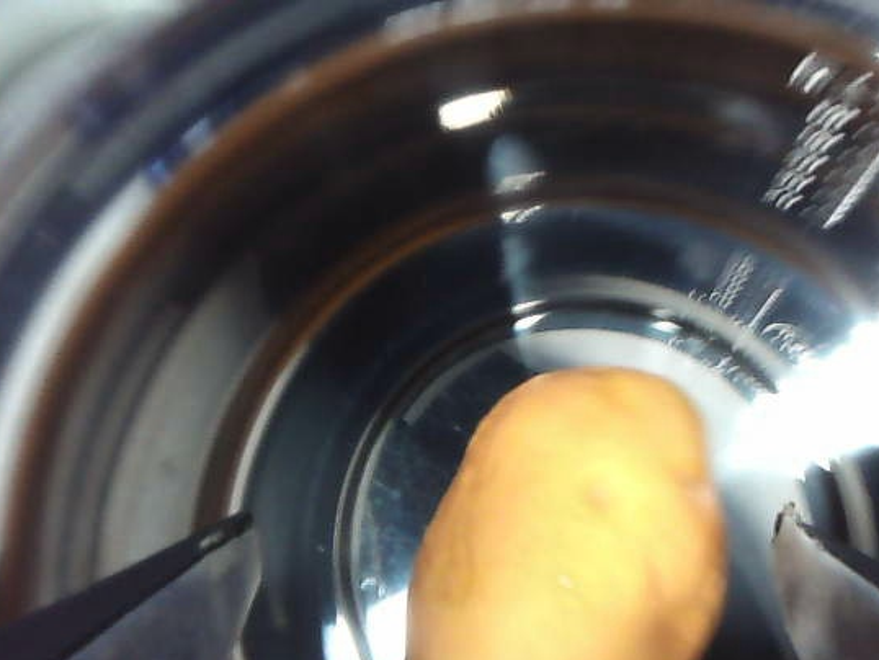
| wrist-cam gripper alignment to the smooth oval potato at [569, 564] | right by 0.009 meters, down by 0.004 meters |
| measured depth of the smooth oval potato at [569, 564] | 0.131 meters |
